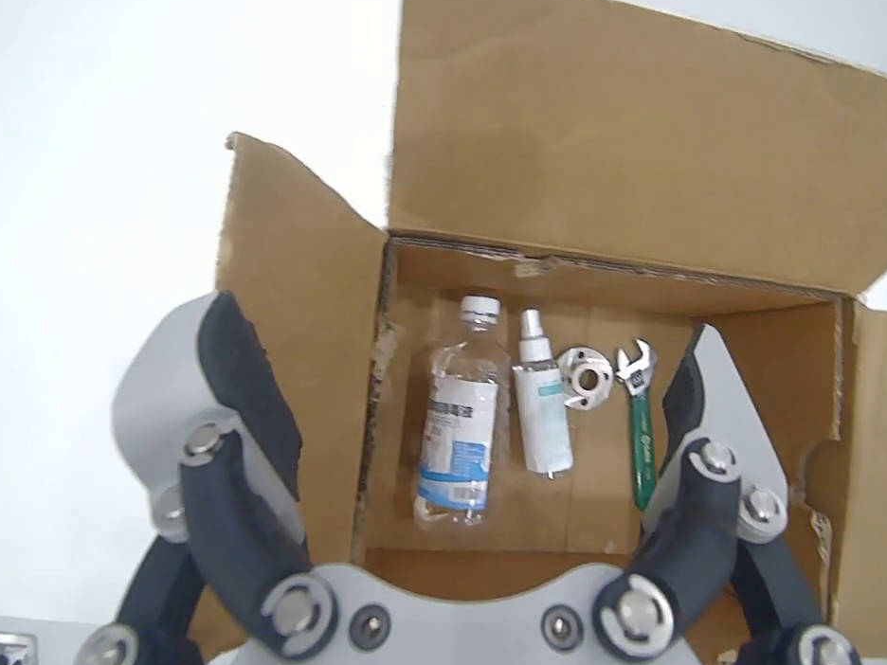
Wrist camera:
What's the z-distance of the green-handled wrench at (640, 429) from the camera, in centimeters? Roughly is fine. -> about 41 cm
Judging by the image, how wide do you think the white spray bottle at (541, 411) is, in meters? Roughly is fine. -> about 0.04 m
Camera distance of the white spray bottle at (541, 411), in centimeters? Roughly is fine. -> about 37 cm
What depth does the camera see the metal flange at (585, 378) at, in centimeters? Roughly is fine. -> about 41 cm
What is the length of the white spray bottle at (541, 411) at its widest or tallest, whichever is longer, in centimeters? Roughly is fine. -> about 14 cm
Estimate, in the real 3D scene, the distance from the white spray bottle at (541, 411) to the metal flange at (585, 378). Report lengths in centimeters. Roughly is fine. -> about 6 cm
